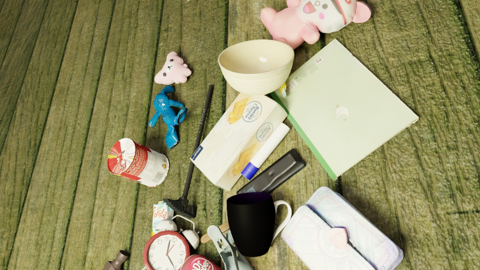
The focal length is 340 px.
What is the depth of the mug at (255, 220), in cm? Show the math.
Edges: (227, 215), (291, 215)
True size ~ 11.7 cm
Apparent size = 291 - 227 = 64 px
Distance from the camera = focal length * true size / apparent size = 340 * 11.7 / 64 = 62.2 cm
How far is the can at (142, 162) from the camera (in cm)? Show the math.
Edges: (110, 150), (166, 176)
True size ~ 14.6 cm
Apparent size = sqrt((166 - 110)**2 + (176 - 150)**2) = 62 px
Distance from the camera = focal length * true size / apparent size = 340 * 14.6 / 62 = 80.1 cm
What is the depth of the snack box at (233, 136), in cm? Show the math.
Edges: (269, 97), (206, 177)
True size ~ 21.6 cm
Apparent size = sqrt((269 - 206)**2 + (177 - 97)**2) = 102 px
Distance from the camera = focal length * true size / apparent size = 340 * 21.6 / 102 = 72.0 cm
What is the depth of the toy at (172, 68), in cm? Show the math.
Edges: (175, 52), (157, 83)
True size ~ 9.7 cm
Apparent size = sqrt((175 - 157)**2 + (83 - 52)**2) = 36 px
Distance from the camera = focal length * true size / apparent size = 340 * 9.7 / 36 = 91.6 cm
